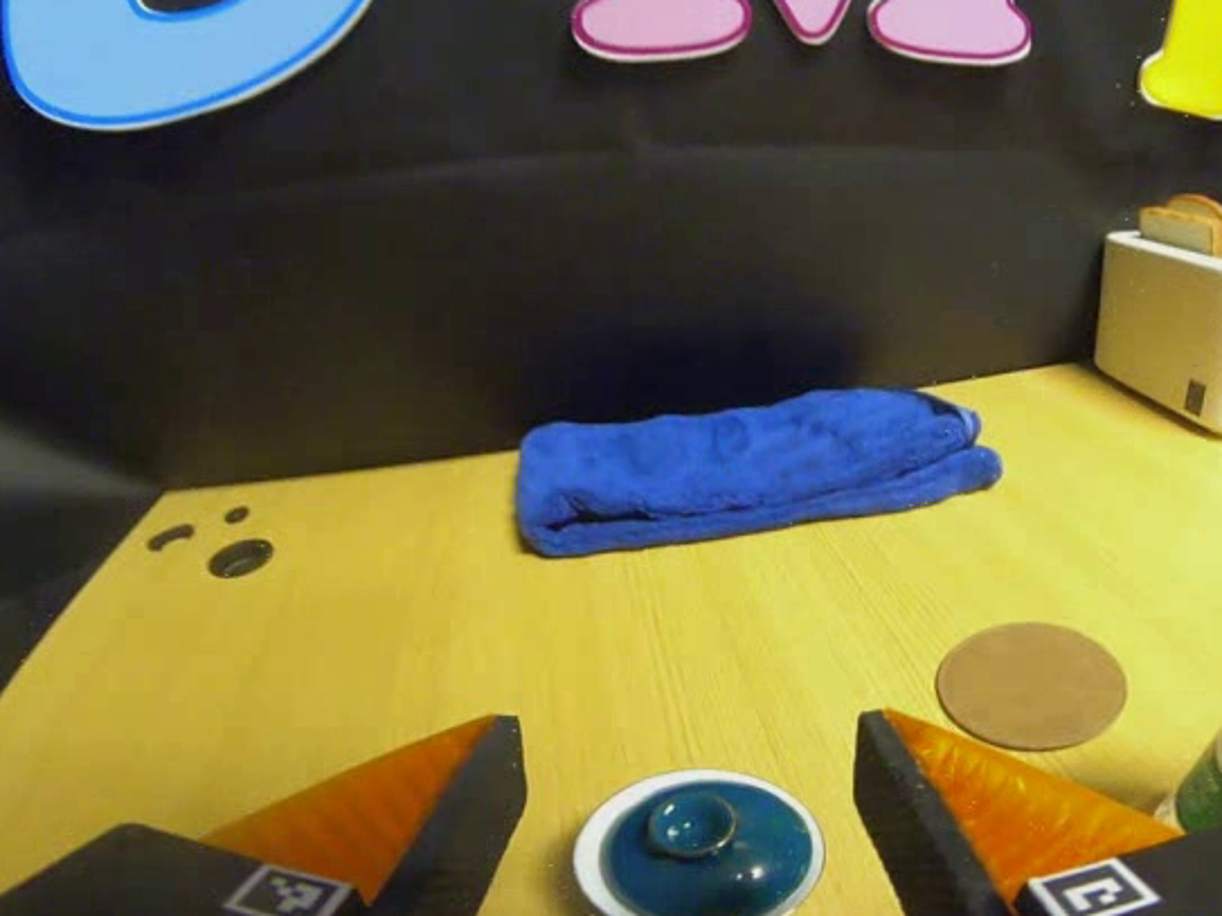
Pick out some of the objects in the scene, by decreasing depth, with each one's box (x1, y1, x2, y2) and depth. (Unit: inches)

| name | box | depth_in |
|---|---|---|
| blue towel | [515, 389, 1001, 556] | 18.4 |
| round brown coaster | [936, 623, 1127, 749] | 11.1 |

